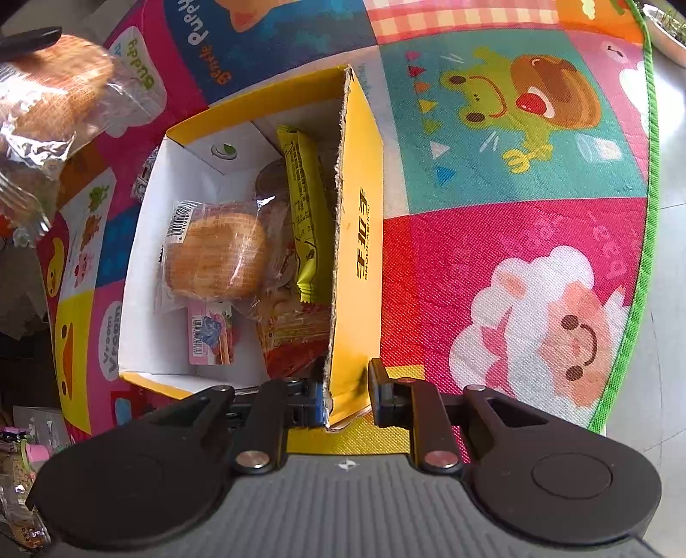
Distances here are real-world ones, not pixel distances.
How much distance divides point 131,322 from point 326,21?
31.3 centimetres

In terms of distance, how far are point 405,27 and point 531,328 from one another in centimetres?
29.6

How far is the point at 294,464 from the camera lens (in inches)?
2.16

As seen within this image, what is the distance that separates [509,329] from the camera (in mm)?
175

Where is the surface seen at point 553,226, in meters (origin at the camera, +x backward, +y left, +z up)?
(-0.176, -0.137, 0.042)

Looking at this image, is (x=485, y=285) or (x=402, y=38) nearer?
(x=485, y=285)

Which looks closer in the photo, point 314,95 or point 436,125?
point 314,95

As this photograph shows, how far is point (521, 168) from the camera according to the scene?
0.620 ft

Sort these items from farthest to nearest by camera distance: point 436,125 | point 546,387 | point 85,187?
1. point 85,187
2. point 436,125
3. point 546,387

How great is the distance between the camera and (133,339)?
161 millimetres

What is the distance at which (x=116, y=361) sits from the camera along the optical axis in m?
0.291

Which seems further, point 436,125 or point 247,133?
point 436,125

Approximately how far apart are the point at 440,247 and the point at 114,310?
14.15 inches

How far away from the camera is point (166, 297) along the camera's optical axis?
0.543 feet

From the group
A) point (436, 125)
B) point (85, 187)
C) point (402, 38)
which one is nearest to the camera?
point (436, 125)

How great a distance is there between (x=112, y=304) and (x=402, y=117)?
0.376 metres

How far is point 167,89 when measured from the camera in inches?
10.88

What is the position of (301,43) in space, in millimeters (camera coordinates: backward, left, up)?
(-251, 46, 252)

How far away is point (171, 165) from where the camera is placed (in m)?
0.182

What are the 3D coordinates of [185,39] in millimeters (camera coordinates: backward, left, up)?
(-231, 175, 272)

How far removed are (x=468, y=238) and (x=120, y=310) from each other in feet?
1.194

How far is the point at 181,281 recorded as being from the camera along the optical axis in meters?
0.156

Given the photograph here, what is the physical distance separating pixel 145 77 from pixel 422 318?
0.399m
